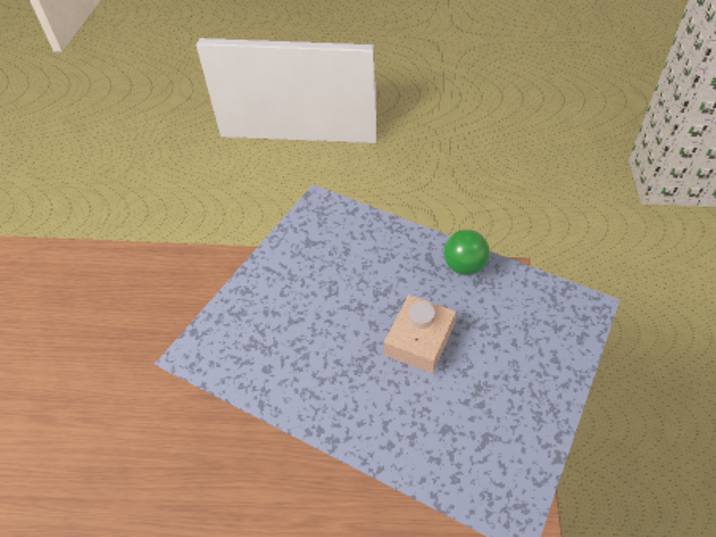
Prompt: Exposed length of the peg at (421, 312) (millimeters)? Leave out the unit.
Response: 13

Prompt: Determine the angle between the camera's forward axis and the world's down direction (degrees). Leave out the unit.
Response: 39

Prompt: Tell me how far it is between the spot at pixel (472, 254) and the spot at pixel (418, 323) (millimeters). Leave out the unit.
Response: 131

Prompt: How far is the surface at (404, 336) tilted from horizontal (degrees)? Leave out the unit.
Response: 0

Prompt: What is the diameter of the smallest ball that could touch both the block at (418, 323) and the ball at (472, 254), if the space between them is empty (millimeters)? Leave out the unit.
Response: 69

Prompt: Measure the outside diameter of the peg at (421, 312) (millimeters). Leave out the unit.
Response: 34

